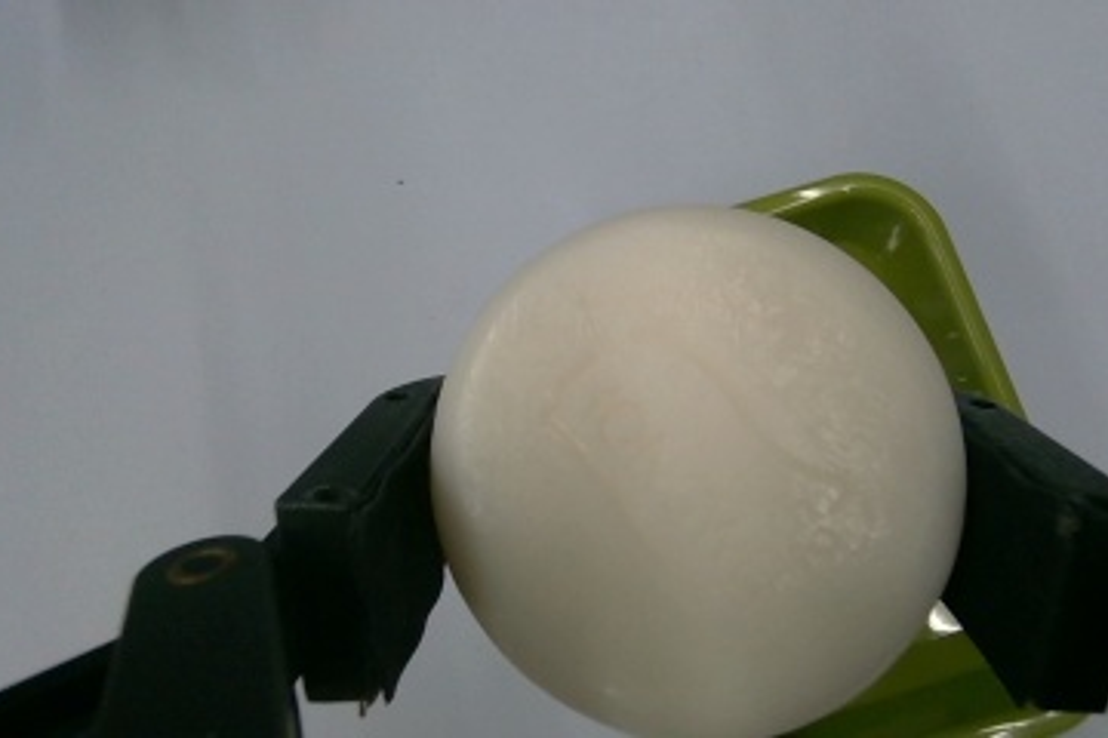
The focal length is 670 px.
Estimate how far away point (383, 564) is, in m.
0.070
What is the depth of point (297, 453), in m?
0.191
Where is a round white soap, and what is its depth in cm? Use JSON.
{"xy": [700, 462], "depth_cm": 7.2}
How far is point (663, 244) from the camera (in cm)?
7.8
